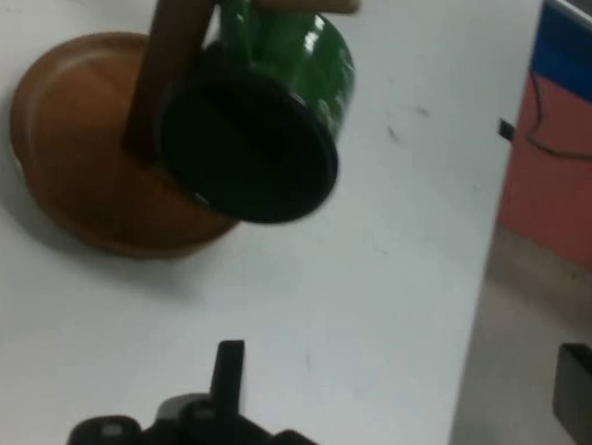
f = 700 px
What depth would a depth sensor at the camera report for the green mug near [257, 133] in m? 0.374 meters from the camera.
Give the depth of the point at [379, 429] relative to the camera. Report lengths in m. The camera is 0.404 meters from the point at [379, 429].
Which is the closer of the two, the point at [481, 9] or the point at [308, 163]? The point at [308, 163], I think.
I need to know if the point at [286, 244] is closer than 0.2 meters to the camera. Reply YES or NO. NO
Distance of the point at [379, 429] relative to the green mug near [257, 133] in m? approx 0.183 meters
